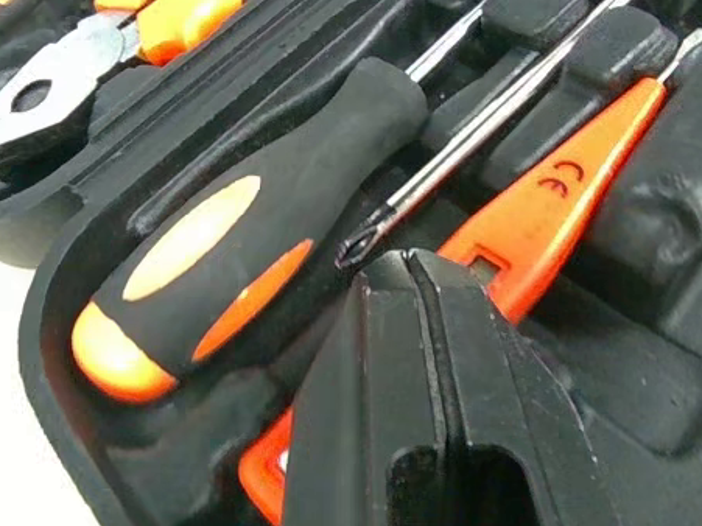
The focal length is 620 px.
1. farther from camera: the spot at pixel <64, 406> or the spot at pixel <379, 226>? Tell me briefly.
the spot at pixel <379, 226>
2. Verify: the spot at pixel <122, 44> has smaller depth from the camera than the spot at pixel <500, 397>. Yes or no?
no
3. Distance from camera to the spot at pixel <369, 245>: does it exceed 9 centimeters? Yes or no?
yes
